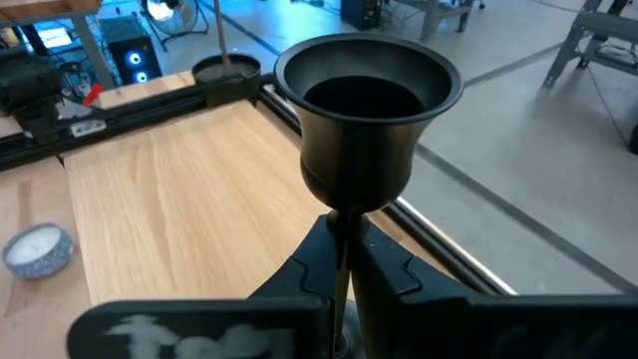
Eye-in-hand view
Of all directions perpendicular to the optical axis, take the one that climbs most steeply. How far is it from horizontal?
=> 47°
